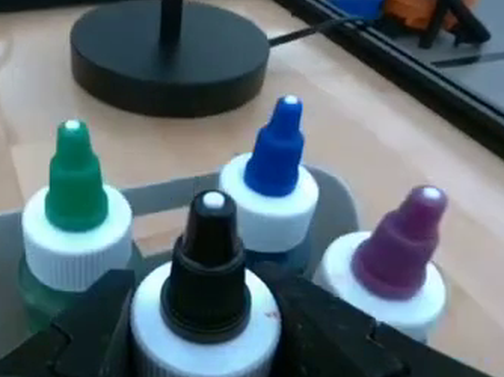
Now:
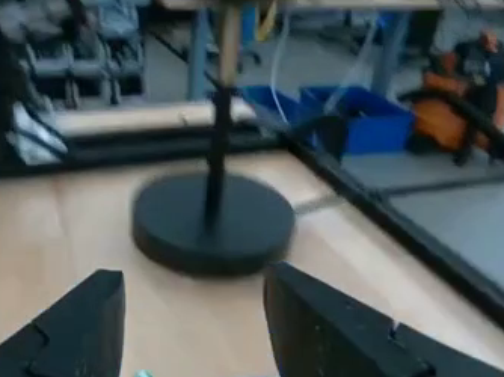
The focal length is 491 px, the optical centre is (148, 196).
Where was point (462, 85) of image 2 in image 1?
out of view
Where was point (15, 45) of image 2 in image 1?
moved
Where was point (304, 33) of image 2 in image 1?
out of view
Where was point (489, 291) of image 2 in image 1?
[493, 119]
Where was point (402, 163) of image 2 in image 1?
hidden
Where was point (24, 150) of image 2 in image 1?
out of view
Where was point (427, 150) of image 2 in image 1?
[395, 33]
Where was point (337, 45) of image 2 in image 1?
out of view
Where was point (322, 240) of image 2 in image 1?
[300, 76]
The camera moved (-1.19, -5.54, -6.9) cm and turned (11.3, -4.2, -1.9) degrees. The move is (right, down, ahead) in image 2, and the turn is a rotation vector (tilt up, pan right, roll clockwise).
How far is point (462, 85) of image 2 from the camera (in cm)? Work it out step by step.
Same point in image 1: out of view, so can't triangulate
Estimated depth: about 240.6 cm
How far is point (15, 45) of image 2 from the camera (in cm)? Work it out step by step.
Same point in image 1: it moved, so can't triangulate
Estimated depth: about 30.5 cm
